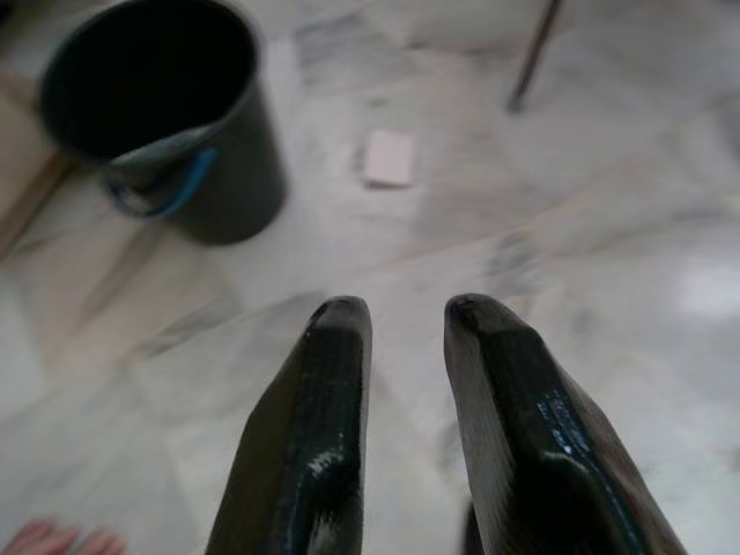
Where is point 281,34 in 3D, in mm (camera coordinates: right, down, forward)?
(-199, -517, 982)

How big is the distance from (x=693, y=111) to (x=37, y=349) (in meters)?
1.23

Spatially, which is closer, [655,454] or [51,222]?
[655,454]

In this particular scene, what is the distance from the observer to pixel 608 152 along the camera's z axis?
2.703 ft

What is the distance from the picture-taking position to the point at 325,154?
0.86m

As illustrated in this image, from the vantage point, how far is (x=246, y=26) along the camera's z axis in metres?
0.58

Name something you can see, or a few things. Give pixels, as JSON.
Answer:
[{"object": "black rubbish bin", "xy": [175, 116]}]

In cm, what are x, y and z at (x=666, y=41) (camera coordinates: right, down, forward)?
(56.1, -46.0, 89.9)

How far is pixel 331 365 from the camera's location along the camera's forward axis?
0.220 feet

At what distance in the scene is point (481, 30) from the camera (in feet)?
3.09

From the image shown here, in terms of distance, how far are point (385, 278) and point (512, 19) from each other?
2.018 feet

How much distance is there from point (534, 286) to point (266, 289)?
0.44 metres

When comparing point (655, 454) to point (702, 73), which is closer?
point (655, 454)

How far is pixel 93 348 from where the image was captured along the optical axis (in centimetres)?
78.4

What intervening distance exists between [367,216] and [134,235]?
42.5 cm

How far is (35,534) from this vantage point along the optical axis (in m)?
0.64

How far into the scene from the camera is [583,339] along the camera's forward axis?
0.72 meters
